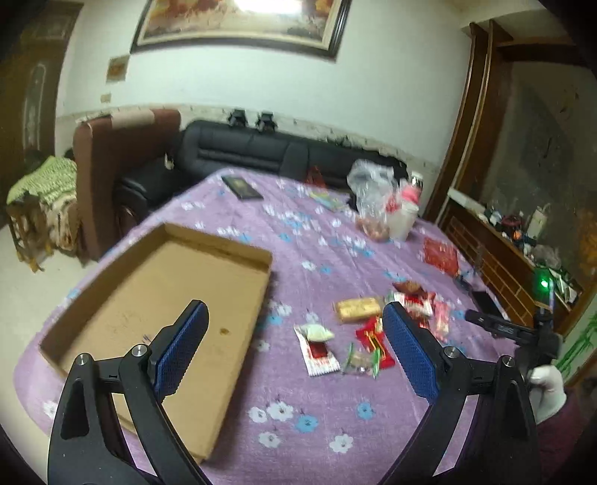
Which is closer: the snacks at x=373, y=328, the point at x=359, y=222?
the snacks at x=373, y=328

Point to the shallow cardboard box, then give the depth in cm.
x=157, y=299, 25.9 centimetres

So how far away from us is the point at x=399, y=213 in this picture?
about 57.6 centimetres

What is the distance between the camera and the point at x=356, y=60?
about 134.3 centimetres

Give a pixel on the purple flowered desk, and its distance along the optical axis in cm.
x=310, y=403, 20.3 centimetres

